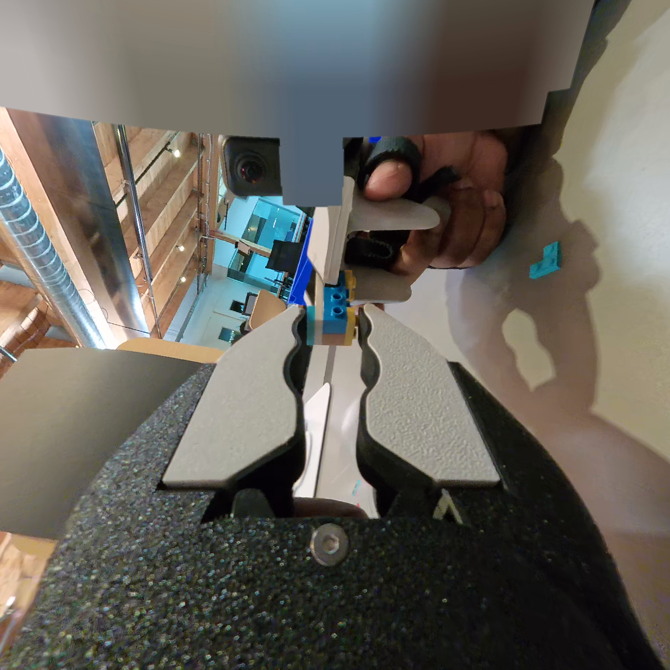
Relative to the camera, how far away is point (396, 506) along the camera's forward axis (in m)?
0.059

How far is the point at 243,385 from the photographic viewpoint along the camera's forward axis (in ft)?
0.283

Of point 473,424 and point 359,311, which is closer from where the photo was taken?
point 473,424

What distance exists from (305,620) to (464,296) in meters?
0.232

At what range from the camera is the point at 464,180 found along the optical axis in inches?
7.92

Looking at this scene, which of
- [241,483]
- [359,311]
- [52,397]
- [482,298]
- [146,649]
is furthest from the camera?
[52,397]

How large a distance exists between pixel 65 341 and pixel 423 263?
518.2 cm

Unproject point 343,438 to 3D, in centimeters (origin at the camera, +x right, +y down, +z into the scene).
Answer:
(1.0, 12.3, 37.2)

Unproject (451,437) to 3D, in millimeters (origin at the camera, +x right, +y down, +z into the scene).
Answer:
(27, 23, 72)

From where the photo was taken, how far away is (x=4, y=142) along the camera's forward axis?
2.093 metres

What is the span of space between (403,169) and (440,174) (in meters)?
0.032

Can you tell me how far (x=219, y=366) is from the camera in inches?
3.64

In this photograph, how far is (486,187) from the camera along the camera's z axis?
0.670 feet

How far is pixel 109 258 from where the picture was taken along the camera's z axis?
3.275m

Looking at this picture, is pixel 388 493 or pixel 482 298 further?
pixel 482 298

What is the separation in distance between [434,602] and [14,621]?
295.34 inches

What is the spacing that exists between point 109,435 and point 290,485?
0.555 m

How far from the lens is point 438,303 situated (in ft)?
0.893

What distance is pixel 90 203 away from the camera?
2608mm

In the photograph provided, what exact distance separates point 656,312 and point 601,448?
0.056 meters

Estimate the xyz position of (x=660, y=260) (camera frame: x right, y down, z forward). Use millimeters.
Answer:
(130, -30, 125)

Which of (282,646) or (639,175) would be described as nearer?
(282,646)

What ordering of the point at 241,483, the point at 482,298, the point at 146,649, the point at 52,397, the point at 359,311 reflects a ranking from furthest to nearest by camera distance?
the point at 52,397, the point at 482,298, the point at 359,311, the point at 241,483, the point at 146,649
